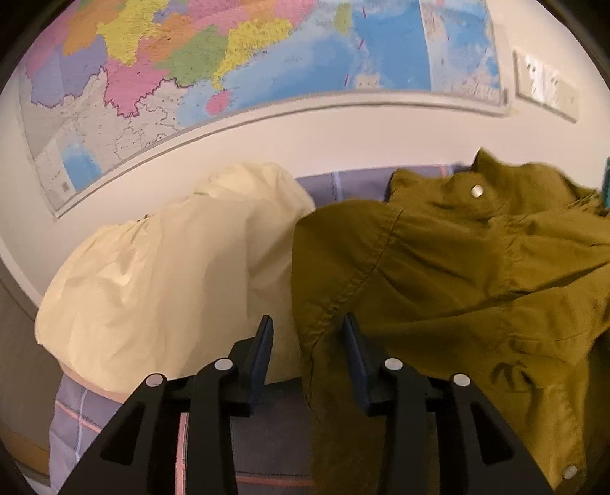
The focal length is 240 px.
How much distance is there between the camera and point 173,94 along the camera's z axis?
212 millimetres

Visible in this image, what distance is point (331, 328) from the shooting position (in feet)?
0.404

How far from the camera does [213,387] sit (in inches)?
2.51

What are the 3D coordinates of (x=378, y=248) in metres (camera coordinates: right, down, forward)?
(0.043, -0.007, 0.137)

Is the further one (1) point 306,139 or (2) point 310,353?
(1) point 306,139

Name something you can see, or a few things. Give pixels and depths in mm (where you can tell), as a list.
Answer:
- plaid bedsheet (84, 411)
- olive-green jacket (450, 267): 134 mm
- wall map (229, 57)
- cream garment (172, 274)

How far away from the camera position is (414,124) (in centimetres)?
25.8

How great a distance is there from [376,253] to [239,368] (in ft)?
0.325

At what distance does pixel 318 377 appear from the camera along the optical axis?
11.2cm

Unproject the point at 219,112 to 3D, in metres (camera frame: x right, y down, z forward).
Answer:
(-0.111, -0.190, 0.244)

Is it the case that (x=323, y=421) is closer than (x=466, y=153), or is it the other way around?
(x=323, y=421)

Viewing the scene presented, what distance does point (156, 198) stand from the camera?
0.335 m

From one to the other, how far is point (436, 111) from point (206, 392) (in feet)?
1.218

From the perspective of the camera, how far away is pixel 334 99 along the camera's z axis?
243mm

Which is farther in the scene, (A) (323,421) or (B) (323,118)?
(B) (323,118)

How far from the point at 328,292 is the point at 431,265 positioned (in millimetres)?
70

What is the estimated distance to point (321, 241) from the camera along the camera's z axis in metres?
0.146

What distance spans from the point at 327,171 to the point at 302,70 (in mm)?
148
